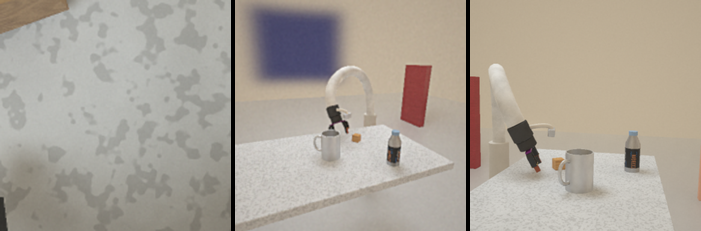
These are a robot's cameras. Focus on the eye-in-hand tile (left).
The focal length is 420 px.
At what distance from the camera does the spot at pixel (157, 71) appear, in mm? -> 118 mm
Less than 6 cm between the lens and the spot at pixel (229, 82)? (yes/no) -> no
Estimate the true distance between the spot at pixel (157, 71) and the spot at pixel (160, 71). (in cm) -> 0.1 cm
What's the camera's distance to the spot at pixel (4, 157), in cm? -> 12.3 cm
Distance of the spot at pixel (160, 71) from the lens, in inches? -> 4.7 in
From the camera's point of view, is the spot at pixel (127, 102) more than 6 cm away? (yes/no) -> yes
